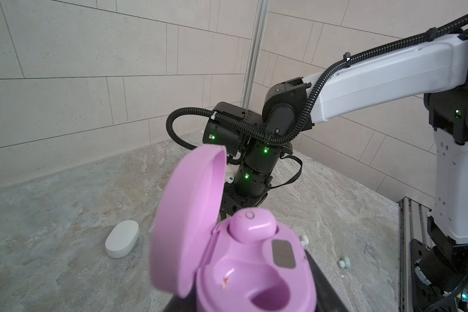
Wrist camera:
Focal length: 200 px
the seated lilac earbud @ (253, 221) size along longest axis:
0.8in
